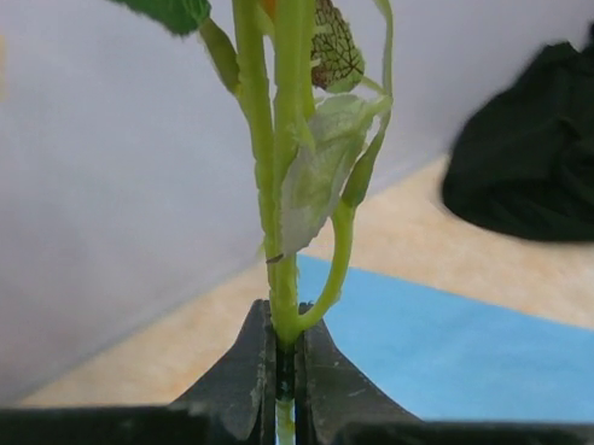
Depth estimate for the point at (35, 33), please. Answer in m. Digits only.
0.363
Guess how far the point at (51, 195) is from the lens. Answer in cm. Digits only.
44.0
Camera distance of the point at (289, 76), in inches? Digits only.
3.2
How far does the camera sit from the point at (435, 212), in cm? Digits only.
58.0
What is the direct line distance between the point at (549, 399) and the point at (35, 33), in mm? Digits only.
486
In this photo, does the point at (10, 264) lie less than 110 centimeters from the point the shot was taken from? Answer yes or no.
yes
